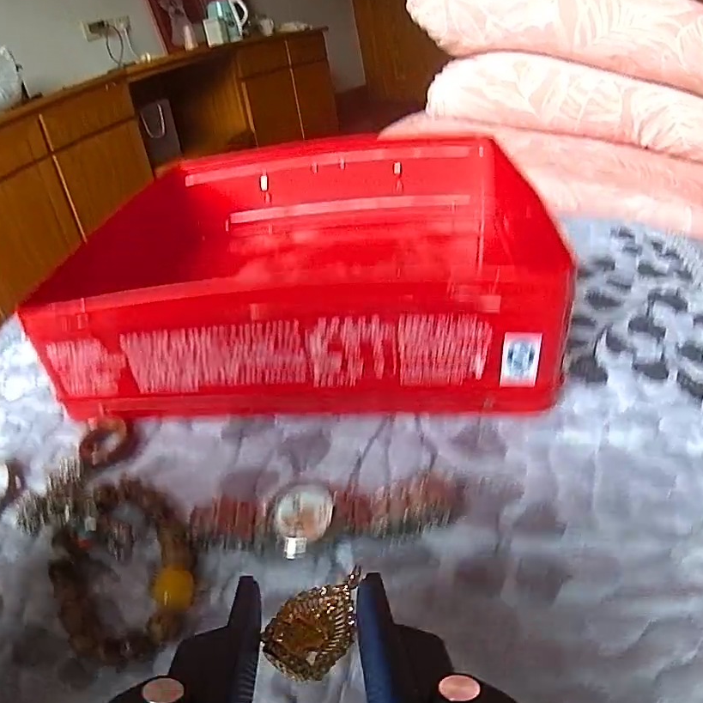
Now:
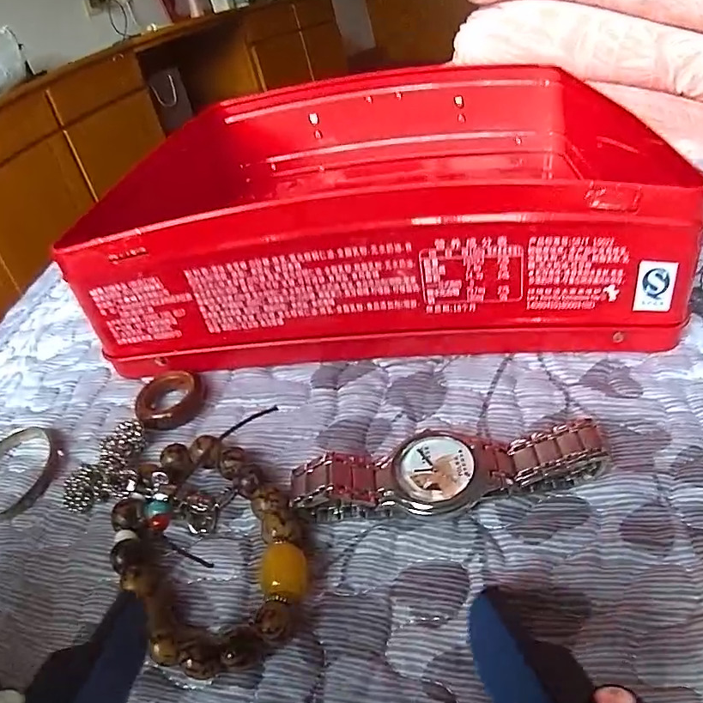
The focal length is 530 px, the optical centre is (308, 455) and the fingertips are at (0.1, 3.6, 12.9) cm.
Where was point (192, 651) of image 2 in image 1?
[100, 645]
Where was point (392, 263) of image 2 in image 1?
[284, 340]
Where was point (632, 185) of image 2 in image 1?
[492, 275]
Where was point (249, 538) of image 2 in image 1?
[155, 561]
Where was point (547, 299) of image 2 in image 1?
[418, 372]
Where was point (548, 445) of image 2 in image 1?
[401, 499]
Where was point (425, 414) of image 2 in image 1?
[308, 466]
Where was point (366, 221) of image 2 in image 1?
[262, 305]
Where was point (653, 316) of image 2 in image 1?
[520, 386]
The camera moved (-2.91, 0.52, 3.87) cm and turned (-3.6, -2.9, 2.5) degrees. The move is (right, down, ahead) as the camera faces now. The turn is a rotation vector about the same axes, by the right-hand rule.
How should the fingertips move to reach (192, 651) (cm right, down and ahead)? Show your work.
Same point in image 1: (100, 645)
Lens distortion: too large to triangulate
Depth ≈ 13.0 cm
Right of the camera ≈ -3.0 cm
Down from the camera ≈ 5.1 cm
Offset = (right, down, depth) - fingertips = (-3.0, 5.1, 13.0) - (0.1, 3.6, 12.9) = (-3.1, 1.5, 0.1) cm
If I closed now, would that point be between the fingertips? maybe
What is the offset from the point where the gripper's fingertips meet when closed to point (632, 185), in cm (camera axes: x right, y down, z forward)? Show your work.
Same point in image 1: (492, 275)
Lens distortion: too large to triangulate
Depth ≈ 12.4 cm
Right of the camera ≈ 9.9 cm
Down from the camera ≈ -8.3 cm
Offset = (right, down, depth) - fingertips = (9.9, -8.3, 12.4) - (0.1, 3.6, 12.9) = (9.8, -11.9, -0.5) cm
If I closed now, would that point be between the fingertips? no
